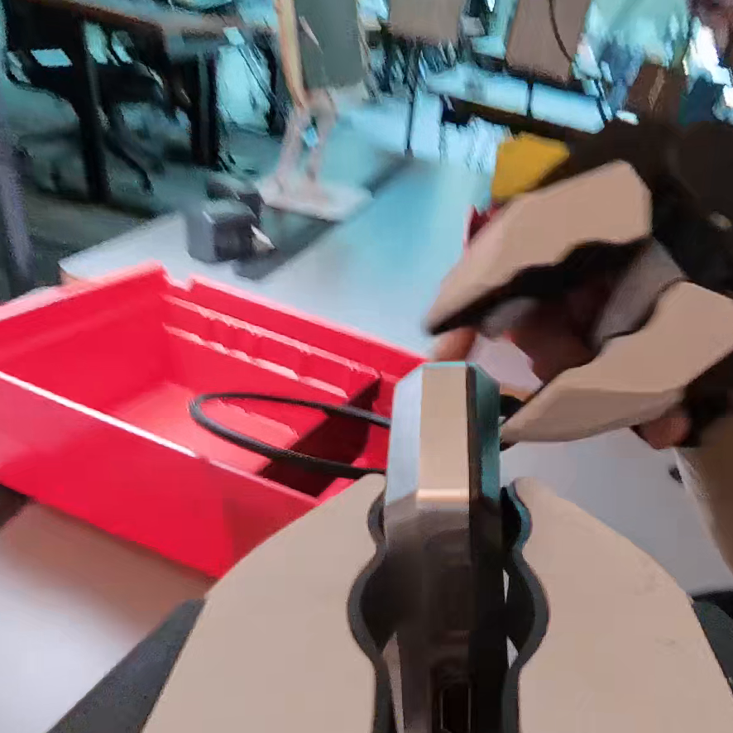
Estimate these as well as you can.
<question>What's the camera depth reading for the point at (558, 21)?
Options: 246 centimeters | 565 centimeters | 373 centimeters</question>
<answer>246 centimeters</answer>
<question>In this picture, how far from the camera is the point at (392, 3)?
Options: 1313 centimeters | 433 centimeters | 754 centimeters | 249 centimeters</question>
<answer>249 centimeters</answer>
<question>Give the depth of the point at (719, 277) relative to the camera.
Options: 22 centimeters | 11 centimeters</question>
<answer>22 centimeters</answer>
